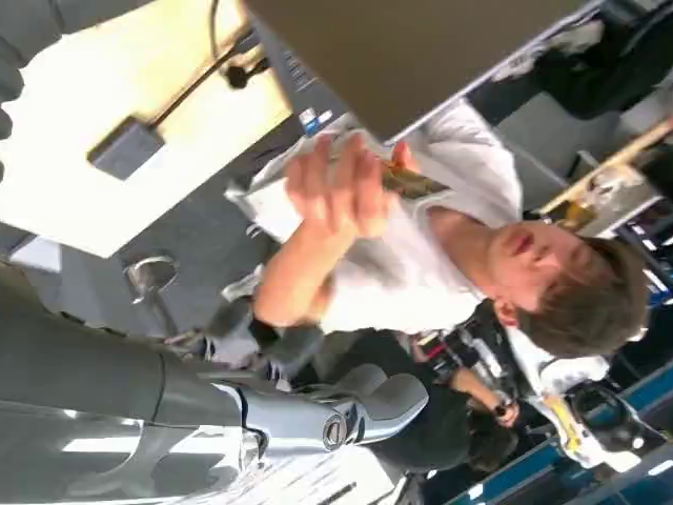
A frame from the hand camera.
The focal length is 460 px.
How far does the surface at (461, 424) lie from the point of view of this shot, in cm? Close to 187.1 cm.
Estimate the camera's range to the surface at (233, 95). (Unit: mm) The depth is 518 mm.
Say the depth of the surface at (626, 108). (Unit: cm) The depth is 242.9 cm.
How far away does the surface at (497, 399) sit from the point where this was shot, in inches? Its depth is about 76.2 in.
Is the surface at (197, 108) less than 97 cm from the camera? Yes
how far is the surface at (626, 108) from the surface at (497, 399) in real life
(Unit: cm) I'd say 165.5 cm.
